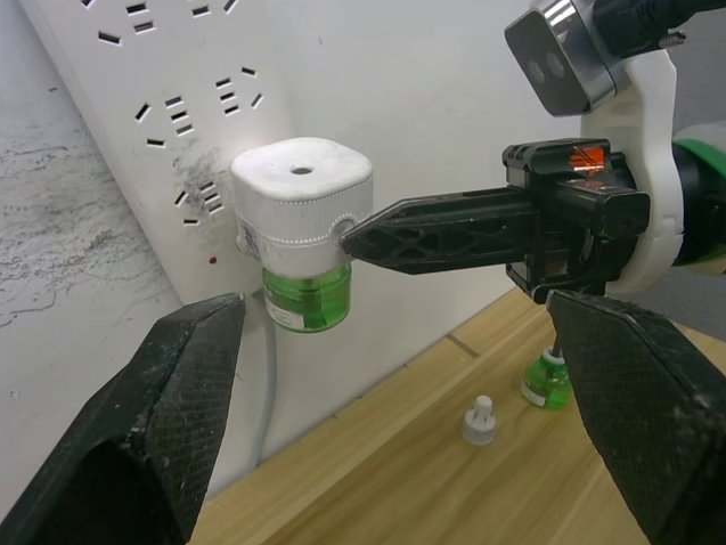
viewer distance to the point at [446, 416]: 391 mm
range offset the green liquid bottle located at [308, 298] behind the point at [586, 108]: 42 mm
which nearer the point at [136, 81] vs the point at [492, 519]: the point at [136, 81]
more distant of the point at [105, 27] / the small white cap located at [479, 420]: the small white cap located at [479, 420]
